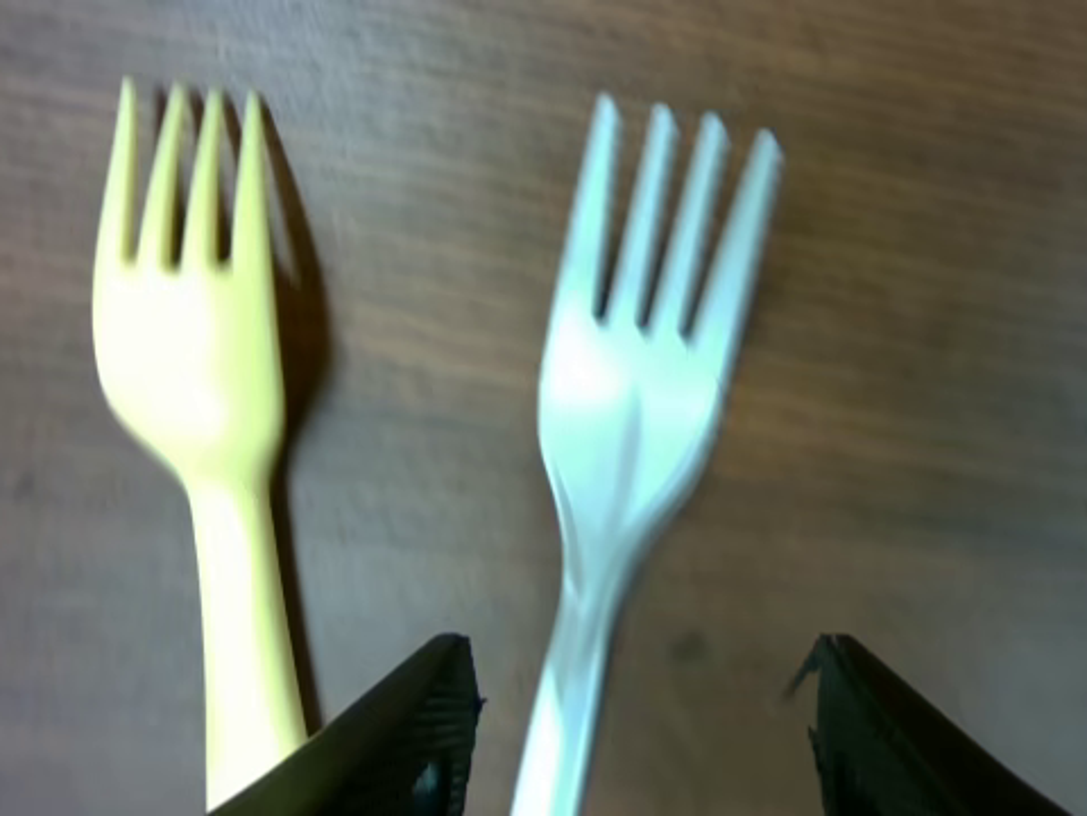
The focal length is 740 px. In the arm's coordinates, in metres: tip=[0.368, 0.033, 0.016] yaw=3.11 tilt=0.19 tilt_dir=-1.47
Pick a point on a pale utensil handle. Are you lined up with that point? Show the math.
Pale utensil handle: at (254, 706)
Going straight down, the gripper lands at: (650, 569)
Offset right in the image ≈ -0.069 m
Offset up in the image ≈ -0.026 m
Image right, in the arm's axes = (cos(yaw), sin(yaw)) = (cos(3.11), sin(3.11)) = (-1.000, 0.032)
Image up, in the arm's axes = (-sin(yaw), cos(yaw)) = (-0.032, -1.000)
Move = offset right · image right + offset up · image up = -0.069 · (-1.000, 0.032) + (-0.026) · (-0.032, -1.000) = (0.070, 0.024) m
Target = tip + move = (0.368, 0.033) + (0.070, 0.024) = (0.438, 0.057) m
Length of the move = √(0.070² + 0.024²) = 0.074 m
Lined up (within 0.02 m)? 0.074 ≥ 0.02, so no
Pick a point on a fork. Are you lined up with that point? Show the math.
Fork: at (637, 363)
Going straight down, the gripper lands at: (650, 569)
Offset right in the image ≈ -0.003 m
Offset up in the image ≈ 0.035 m
Image right, in the arm's axes = (cos(yaw), sin(yaw)) = (cos(3.11), sin(3.11)) = (-1.000, 0.032)
Image up, in the arm's axes = (-sin(yaw), cos(yaw)) = (-0.032, -1.000)
Move = offset right · image right + offset up · image up = -0.003 · (-1.000, 0.032) + 0.035 · (-0.032, -1.000) = (0.002, -0.035) m
Target = tip + move = (0.368, 0.033) + (0.002, -0.035) = (0.370, -0.002) m
Length of the move = √(0.002² + (-0.035)²) = 0.035 m
Lined up (within 0.02 m)? 0.035 ≥ 0.02, so no
